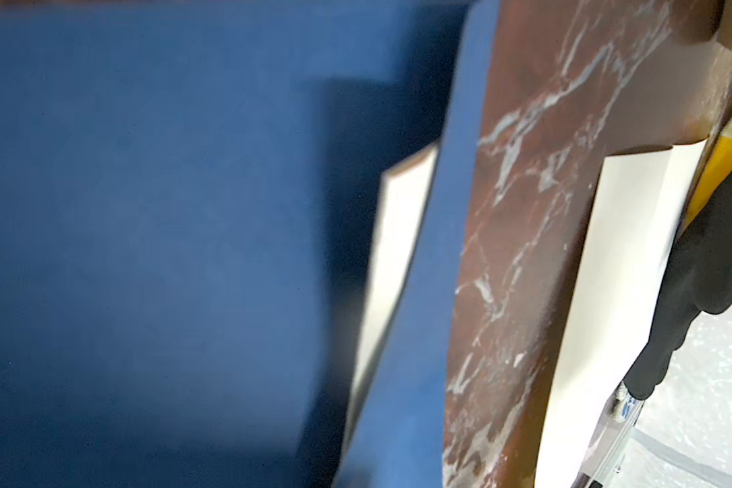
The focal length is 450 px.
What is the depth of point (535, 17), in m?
0.083
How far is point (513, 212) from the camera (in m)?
0.106
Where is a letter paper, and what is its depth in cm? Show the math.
Location: (394, 268)
Edge pixels: (347, 418), (413, 155)
Size in the image = √((413 − 347)² + (418 − 155)²) = 271 px
Real size ≈ 4.4 cm
Depth = focal length × real size / size in the image = 450 × 4.4 / 271 = 7.3 cm
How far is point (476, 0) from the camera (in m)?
0.068
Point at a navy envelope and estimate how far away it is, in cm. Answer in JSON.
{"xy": [43, 295], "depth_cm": 4.0}
